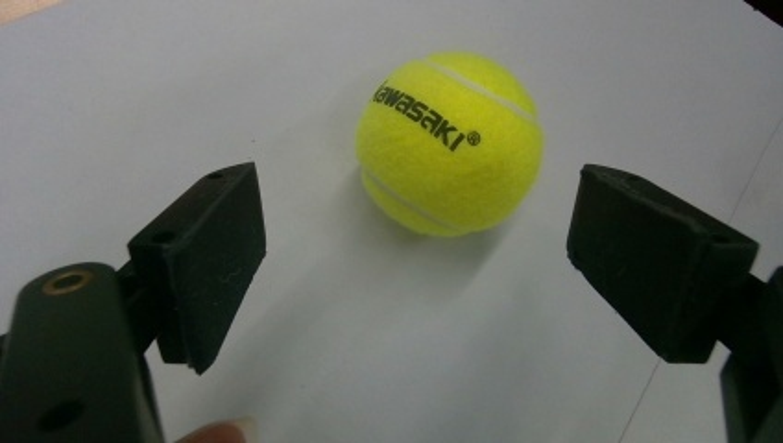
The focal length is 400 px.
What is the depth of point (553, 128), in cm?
21.1
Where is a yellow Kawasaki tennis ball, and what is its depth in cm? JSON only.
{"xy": [449, 135], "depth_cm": 12.0}
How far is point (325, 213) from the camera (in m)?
0.17
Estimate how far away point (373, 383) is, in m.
0.14
